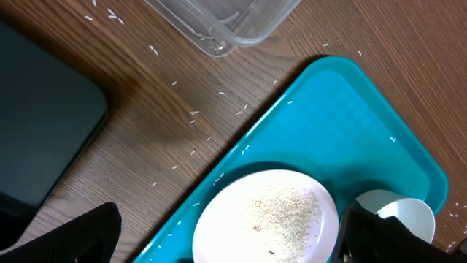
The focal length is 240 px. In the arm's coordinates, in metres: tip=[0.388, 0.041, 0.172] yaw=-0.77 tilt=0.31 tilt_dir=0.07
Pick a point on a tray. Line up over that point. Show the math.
Tray: pixel (331, 134)
Where the gripper would land: (199, 127)
Error right in the picture ≈ 0.162 m
Error up in the picture ≈ -0.012 m
Picture right, in the arm's axes = (cos(yaw), sin(yaw)) = (cos(-0.77), sin(-0.77)) = (0.718, -0.696)
Picture up, in the arm's axes = (-sin(yaw), cos(yaw)) = (0.696, 0.718)
Move = error right · picture right + error up · picture up = 0.162 · (0.718, -0.696) + (-0.012) · (0.696, 0.718) = (0.108, -0.121) m
Target = tip + move = (0.388, 0.041) + (0.108, -0.121) = (0.496, -0.080) m
Distance to move = √(0.108² + (-0.121)²) = 0.162 m
Lined up already (within 0.02 m)? 0.162 ≥ 0.02, so no
